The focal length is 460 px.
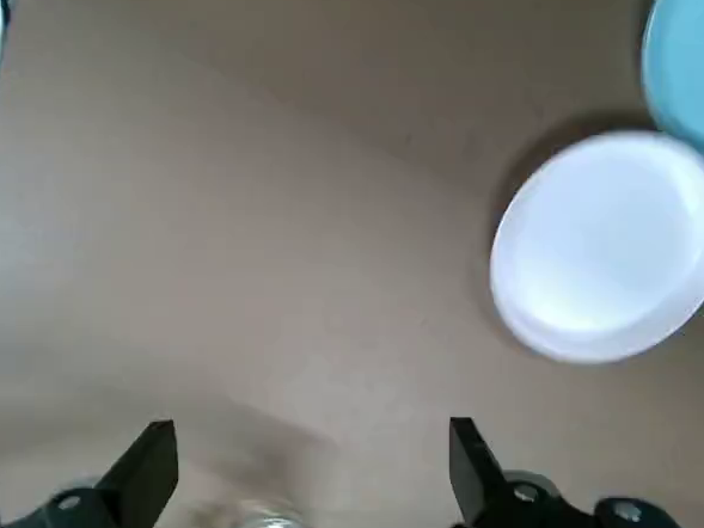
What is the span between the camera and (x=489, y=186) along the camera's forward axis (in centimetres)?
36.7

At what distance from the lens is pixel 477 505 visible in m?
0.11

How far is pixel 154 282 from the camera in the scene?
15.33 inches

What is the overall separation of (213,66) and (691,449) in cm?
54.7

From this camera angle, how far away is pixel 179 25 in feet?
1.07

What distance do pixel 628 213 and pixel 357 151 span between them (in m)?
0.22

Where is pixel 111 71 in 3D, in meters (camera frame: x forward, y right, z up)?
(0.336, -0.178, 0.143)

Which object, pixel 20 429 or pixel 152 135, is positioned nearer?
pixel 152 135

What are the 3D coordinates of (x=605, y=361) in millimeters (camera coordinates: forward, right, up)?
(418, 227, -87)

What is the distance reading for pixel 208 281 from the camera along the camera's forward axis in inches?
15.34

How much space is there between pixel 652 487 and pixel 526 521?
487mm

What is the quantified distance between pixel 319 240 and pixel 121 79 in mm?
192

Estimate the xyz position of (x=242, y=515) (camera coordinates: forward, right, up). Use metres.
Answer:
(0.470, -0.113, -0.258)

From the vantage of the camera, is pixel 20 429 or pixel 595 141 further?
pixel 20 429

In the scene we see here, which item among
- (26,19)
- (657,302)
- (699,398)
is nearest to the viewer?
(26,19)

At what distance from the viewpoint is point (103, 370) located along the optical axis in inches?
16.37

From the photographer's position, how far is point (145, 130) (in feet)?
1.15

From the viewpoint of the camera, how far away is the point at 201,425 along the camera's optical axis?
435mm

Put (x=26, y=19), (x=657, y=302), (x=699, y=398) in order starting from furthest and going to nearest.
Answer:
1. (x=699, y=398)
2. (x=657, y=302)
3. (x=26, y=19)

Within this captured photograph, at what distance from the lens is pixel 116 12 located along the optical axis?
0.32 metres

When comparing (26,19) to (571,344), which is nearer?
(26,19)

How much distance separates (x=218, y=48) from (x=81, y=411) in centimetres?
35.0

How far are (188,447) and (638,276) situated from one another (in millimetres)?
434
